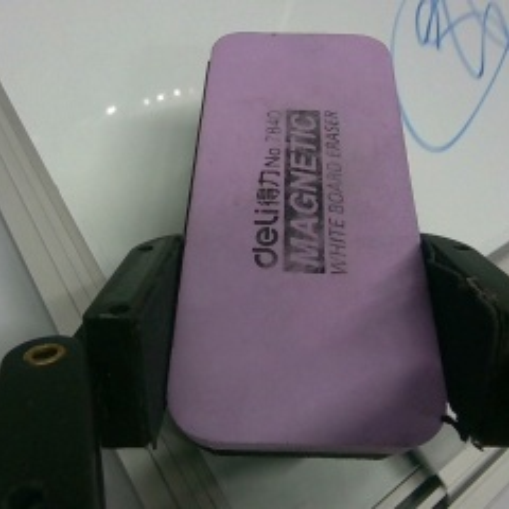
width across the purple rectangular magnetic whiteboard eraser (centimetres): 5
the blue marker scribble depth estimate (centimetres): 24
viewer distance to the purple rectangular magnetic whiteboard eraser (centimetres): 8
